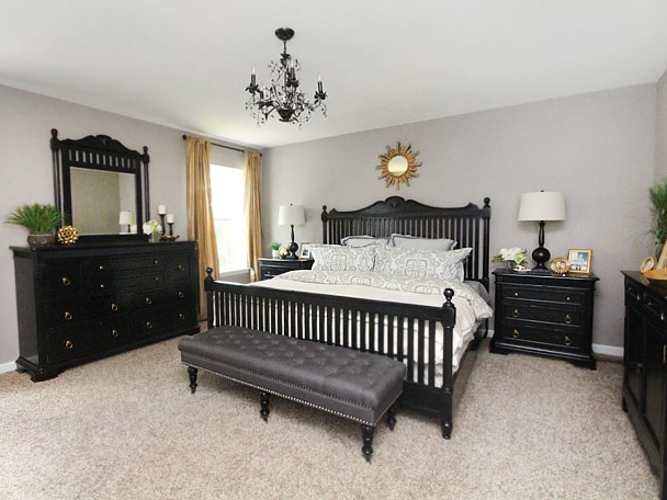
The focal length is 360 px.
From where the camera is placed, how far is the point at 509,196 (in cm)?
405

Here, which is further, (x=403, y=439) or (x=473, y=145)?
(x=473, y=145)

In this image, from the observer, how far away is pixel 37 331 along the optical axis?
118 inches

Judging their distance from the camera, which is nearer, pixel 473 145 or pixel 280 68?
pixel 280 68

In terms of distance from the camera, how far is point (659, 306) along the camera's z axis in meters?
1.83

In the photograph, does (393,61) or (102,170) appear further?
(102,170)

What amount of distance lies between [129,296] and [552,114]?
4.71 m

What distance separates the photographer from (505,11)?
7.23 ft

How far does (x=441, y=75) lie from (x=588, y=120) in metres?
1.68

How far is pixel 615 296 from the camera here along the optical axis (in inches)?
144

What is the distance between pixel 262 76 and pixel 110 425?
9.35ft

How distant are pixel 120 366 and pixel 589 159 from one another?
4.92 metres

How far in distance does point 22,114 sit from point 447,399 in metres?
4.24

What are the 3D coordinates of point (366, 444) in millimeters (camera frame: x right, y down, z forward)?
(178, 1056, 1984)

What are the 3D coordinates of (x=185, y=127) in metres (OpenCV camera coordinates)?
(-1.88, -1.55, 4.55)

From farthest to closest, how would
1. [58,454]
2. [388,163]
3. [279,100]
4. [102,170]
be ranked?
[388,163] > [102,170] > [279,100] > [58,454]

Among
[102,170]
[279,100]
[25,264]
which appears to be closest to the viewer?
[279,100]

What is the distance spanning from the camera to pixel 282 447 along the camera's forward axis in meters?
2.12

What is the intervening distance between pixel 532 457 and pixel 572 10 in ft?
8.52

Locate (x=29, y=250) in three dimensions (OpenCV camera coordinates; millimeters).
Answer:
(-2600, 5, 2996)

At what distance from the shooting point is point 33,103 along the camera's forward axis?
3260 millimetres

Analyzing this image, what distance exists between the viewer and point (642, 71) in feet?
10.4

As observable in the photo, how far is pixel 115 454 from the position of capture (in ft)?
6.69
